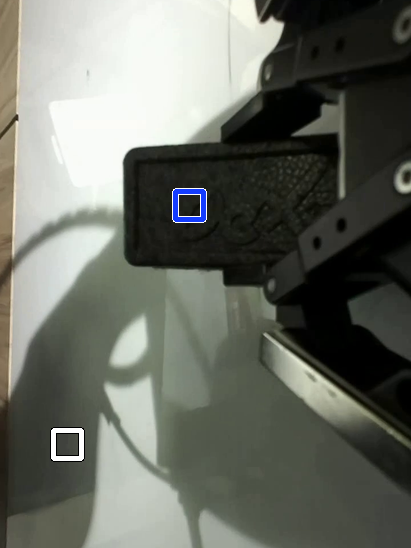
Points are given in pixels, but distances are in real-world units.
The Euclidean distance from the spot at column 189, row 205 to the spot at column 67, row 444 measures 0.413 metres.
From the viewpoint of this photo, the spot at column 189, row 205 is 0.172 metres away.
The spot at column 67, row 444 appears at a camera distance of 0.483 metres.
